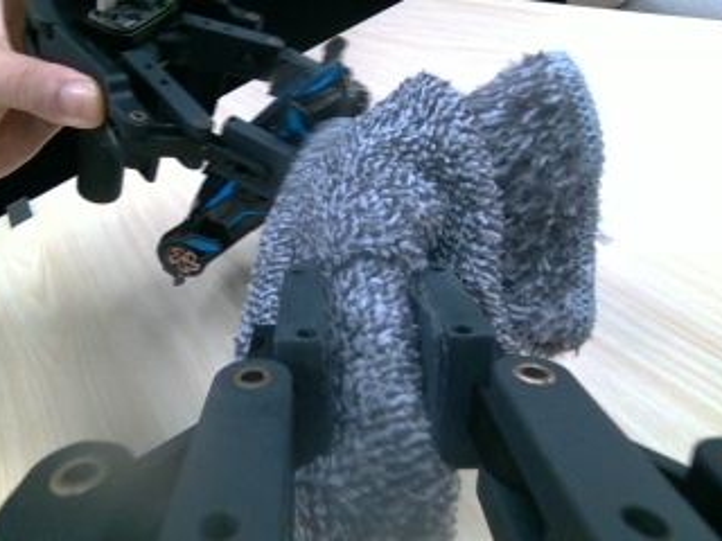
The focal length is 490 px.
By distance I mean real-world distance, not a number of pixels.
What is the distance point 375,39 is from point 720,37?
29.9 centimetres

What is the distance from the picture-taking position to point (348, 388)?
0.084 metres

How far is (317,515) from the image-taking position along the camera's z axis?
0.081 meters

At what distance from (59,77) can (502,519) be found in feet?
0.616

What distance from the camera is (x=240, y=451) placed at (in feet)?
0.179

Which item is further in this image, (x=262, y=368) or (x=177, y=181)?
(x=177, y=181)

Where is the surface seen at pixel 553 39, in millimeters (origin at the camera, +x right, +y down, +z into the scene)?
(165, -199, 433)

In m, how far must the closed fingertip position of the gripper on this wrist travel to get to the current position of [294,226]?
0.023

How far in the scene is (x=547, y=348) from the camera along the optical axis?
0.426 feet

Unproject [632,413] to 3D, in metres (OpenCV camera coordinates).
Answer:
(0.105, 0.056, 0.199)

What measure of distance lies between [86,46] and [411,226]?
14.8 centimetres

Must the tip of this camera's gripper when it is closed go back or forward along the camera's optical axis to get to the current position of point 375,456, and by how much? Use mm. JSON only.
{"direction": "back", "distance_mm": 33}

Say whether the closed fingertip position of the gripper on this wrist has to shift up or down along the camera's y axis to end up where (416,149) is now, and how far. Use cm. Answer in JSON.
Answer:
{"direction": "up", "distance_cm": 3.2}

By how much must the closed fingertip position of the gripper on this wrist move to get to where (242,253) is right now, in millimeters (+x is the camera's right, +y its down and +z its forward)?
(-79, -18, 210)

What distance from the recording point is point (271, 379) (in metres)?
0.067

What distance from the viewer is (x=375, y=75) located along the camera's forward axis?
1.526ft

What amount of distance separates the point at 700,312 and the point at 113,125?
9.90 inches

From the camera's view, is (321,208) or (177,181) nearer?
(321,208)

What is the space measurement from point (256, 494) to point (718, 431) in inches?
7.93

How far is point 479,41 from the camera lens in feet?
1.523

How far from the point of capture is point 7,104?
17.4cm

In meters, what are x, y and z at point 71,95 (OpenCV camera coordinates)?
(-0.101, -0.061, 0.163)

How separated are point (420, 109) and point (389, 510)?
81 millimetres

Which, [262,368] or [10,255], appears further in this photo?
[10,255]

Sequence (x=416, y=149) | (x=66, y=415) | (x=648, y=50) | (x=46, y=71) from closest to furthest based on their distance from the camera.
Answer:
(x=416, y=149) → (x=46, y=71) → (x=66, y=415) → (x=648, y=50)

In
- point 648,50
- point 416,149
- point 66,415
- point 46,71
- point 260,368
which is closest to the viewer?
point 260,368

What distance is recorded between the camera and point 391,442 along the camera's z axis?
3.14 inches
